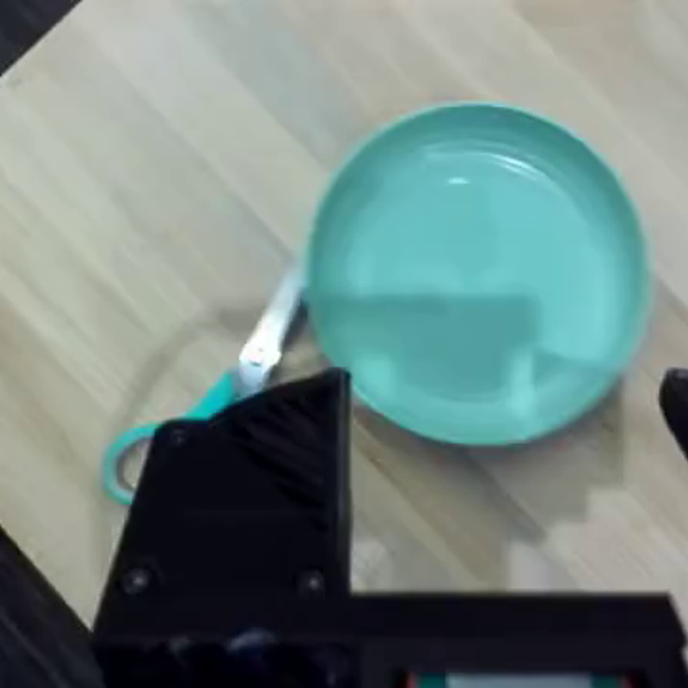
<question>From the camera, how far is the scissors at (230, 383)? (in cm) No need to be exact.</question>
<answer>38cm.</answer>
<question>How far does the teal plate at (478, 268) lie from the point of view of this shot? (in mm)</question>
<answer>387mm.</answer>
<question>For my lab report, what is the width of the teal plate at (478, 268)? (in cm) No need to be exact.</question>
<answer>18cm.</answer>
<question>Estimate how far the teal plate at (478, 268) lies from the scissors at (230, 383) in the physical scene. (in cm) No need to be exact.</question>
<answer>15cm.</answer>
